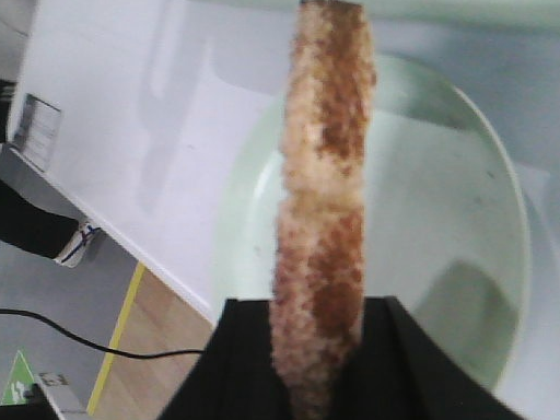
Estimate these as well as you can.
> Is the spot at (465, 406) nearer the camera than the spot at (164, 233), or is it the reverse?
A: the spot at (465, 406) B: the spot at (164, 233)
A: the spot at (465, 406)
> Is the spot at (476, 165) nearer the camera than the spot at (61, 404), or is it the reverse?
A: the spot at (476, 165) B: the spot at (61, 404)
A: the spot at (476, 165)
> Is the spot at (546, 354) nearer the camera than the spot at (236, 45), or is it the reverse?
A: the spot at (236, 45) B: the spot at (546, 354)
B: the spot at (546, 354)
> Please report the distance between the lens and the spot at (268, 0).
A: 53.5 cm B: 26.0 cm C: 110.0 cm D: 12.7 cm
B: 26.0 cm
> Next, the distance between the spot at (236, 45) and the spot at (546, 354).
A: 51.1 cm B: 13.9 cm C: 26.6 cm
C: 26.6 cm
